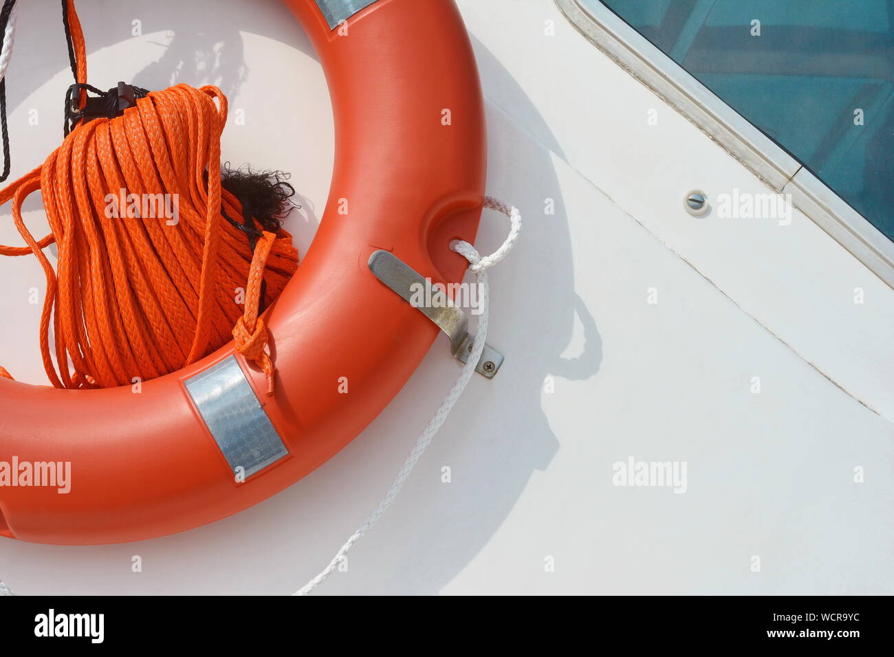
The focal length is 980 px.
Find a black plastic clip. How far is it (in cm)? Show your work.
Location: (99, 103)
Edges: (65, 110), (148, 91)
Size in pixels = sqrt((148 - 65)^2 + (110 - 91)^2) = 85 px
Actual size: about 7.8 cm
Distance from the camera = focal length * actual size / size in pixels = 980 * 7.8 / 85 = 89.9 cm
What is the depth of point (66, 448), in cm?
84.4
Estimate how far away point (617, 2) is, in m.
0.97
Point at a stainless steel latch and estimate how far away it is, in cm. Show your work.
Location: (435, 309)
Edges: (375, 252), (498, 370)
Size in pixels = sqrt((498 - 375)^2 + (370 - 252)^2) = 170 px
Actual size: about 15.0 cm
Distance from the camera = focal length * actual size / size in pixels = 980 * 15.0 / 170 = 86.5 cm
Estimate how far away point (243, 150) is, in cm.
96.0
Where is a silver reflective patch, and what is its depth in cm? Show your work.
Location: (235, 418)
Edges: (206, 369), (265, 466)
Size in pixels = sqrt((265 - 206)^2 + (466 - 369)^2) = 114 px
Actual size: about 9.8 cm
Distance from the camera = focal length * actual size / size in pixels = 980 * 9.8 / 114 = 84.2 cm
